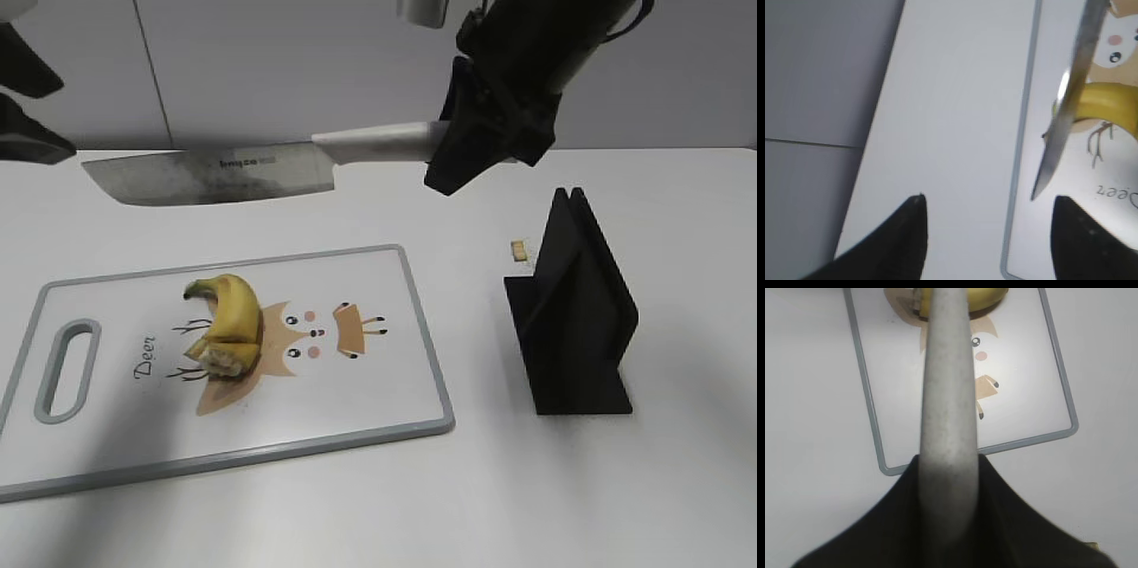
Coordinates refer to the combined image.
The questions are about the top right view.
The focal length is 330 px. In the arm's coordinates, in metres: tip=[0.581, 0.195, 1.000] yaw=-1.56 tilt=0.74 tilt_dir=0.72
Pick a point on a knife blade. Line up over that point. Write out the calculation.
Knife blade: at (1071, 95)
Spot straight below the gripper: (1111, 206)
Gap right in the image ≈ -0.023 m
Gap up in the image ≈ 0.102 m
Image right, in the arm's axes = (cos(yaw), sin(yaw)) = (cos(-1.56), sin(-1.56)) = (0.011, -1.000)
Image up, in the arm's axes = (-sin(yaw), cos(yaw)) = (1.000, 0.011)
Move = gap right * image right + gap up * image up = -0.023 * (0.011, -1.000) + 0.102 * (1.000, 0.011) = (0.102, 0.024) m
New position = tip + move = (0.581, 0.195) + (0.102, 0.024) = (0.683, 0.219) m
Distance to move = sqrt(0.102^2 + 0.024^2) = 0.105 m
Already lined up (within 0.02 m)? 0.105 >= 0.02, so no
